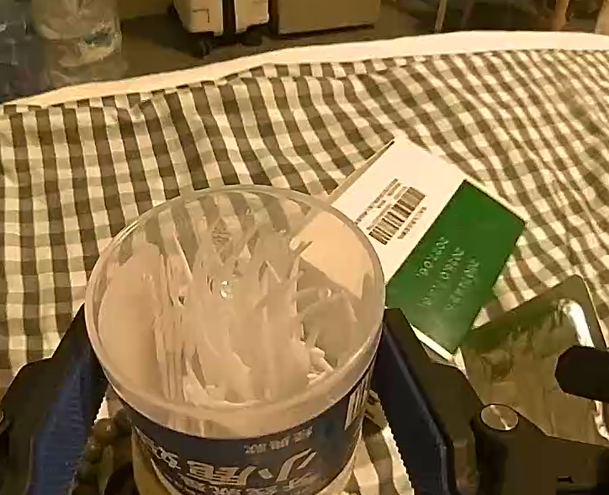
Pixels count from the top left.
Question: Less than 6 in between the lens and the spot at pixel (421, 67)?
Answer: No

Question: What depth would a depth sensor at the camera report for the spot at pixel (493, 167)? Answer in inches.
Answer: 13.2 in

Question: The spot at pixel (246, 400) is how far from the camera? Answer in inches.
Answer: 3.2 in

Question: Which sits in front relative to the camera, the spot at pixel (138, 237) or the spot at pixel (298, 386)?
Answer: The spot at pixel (298, 386)

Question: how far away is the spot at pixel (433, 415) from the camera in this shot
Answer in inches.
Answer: 3.2 in

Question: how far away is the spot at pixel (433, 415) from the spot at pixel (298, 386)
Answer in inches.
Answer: 0.9 in

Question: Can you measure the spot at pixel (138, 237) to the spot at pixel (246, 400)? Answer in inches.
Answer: 1.7 in

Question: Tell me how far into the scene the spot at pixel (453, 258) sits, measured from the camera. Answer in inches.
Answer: 7.8 in

